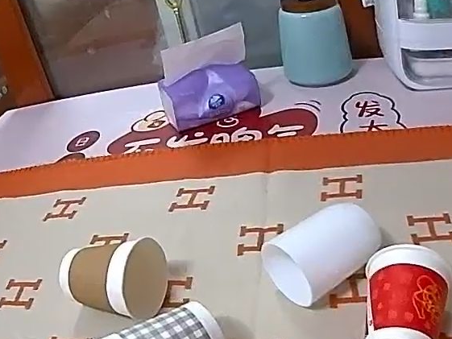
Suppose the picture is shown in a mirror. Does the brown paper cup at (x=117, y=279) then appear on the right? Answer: yes
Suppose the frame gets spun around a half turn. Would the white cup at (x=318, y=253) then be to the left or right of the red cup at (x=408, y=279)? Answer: right
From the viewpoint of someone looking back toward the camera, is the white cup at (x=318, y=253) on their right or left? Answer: left
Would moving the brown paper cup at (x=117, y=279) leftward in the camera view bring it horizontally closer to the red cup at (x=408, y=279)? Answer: no
